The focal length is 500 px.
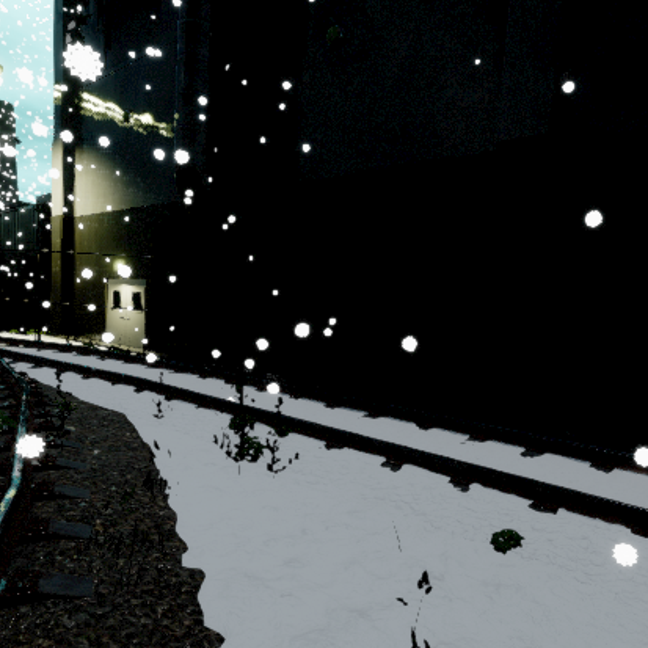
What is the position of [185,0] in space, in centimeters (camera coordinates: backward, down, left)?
(-1335, -772, 325)

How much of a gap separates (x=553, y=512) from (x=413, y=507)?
4.10ft

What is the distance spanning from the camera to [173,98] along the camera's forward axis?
57.1ft

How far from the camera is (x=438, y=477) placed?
5048 millimetres

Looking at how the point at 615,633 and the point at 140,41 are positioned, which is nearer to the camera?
the point at 615,633

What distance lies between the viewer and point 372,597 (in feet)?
9.74

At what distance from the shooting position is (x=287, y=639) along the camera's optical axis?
254 cm

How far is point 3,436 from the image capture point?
5.85m

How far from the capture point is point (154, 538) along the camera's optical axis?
142 inches

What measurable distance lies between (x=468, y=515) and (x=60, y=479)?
11.9 ft

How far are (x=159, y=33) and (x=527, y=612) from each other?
2029 centimetres

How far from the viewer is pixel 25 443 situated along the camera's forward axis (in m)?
1.83

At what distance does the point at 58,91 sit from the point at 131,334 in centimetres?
1083

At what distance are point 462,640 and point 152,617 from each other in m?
1.68

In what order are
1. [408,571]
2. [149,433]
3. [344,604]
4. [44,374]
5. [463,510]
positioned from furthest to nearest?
[44,374] → [149,433] → [463,510] → [408,571] → [344,604]

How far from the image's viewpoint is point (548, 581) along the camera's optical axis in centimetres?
323

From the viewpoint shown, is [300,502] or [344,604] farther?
[300,502]

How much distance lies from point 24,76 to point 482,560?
672cm

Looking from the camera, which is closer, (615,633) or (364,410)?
(615,633)

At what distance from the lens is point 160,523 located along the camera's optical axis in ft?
12.8

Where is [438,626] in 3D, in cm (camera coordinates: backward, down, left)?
(-268, 174, -66)

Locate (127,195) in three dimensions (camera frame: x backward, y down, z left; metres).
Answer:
(-19.39, -4.51, 6.97)

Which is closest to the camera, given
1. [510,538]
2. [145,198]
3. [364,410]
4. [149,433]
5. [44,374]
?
[510,538]
